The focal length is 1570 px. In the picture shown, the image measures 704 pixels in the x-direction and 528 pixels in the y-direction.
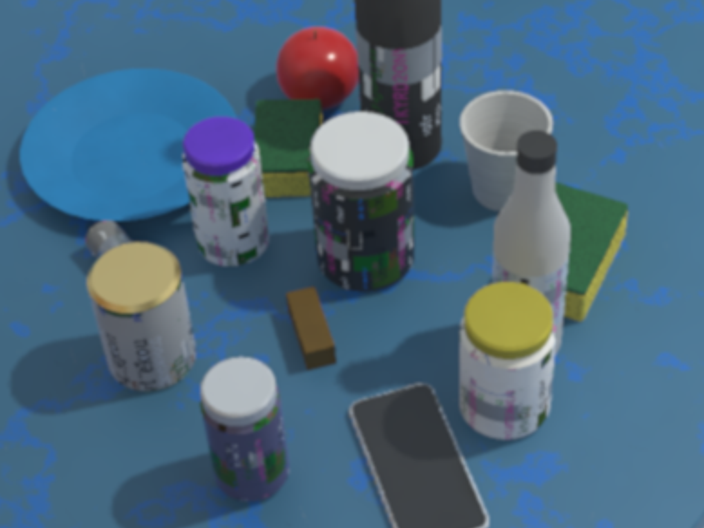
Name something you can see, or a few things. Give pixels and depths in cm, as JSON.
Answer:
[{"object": "cup", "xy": [498, 132], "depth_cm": 143.4}, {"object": "bottle", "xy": [400, 24], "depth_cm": 133.1}, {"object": "plate", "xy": [118, 143], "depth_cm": 150.1}, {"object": "jar", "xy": [245, 429], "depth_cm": 115.9}]

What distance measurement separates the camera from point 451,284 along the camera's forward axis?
4.498 ft

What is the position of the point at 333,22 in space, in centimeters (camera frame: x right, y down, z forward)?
(-1.9, -24.8, 161.1)

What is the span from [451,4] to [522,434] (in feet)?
1.809

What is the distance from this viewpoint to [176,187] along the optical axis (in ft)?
4.778

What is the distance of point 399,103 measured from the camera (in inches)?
55.12

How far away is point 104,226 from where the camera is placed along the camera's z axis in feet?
4.563

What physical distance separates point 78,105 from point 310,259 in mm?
298

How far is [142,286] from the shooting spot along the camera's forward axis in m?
1.240

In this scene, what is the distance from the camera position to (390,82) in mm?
1382

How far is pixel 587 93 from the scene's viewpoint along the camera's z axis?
60.05 inches

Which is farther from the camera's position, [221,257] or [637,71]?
[637,71]

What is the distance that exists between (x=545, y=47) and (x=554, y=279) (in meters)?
0.412

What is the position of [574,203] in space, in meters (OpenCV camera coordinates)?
(0.196, -0.053, 1.373)

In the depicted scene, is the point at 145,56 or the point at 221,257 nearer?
the point at 221,257

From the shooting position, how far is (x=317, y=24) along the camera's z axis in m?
1.611

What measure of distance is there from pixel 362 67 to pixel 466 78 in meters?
0.185
